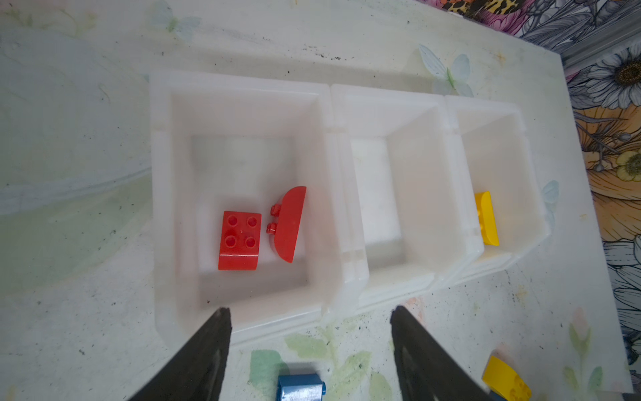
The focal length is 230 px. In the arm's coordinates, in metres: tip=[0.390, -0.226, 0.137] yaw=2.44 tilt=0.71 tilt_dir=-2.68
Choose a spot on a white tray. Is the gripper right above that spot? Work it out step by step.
White tray: at (242, 83)
Where the gripper would land: (271, 274)
Offset right in the picture ≈ -0.034 m
Offset up in the picture ≈ 0.130 m
Picture right, in the arm's axes = (cos(yaw), sin(yaw)) = (cos(2.44), sin(2.44)) = (-0.764, 0.645)
Picture up, in the arm's axes = (-sin(yaw), cos(yaw)) = (-0.645, -0.764)
Move = offset right · picture right + offset up · picture up = -0.034 · (-0.764, 0.645) + 0.130 · (-0.645, -0.764) = (-0.058, -0.121) m
Target = tip + move = (0.390, -0.226) + (-0.058, -0.121) = (0.332, -0.347) m
Distance to move = √((-0.058)² + (-0.121)²) = 0.134 m
Lined up (within 0.02 m)? 0.134 ≥ 0.02, so no
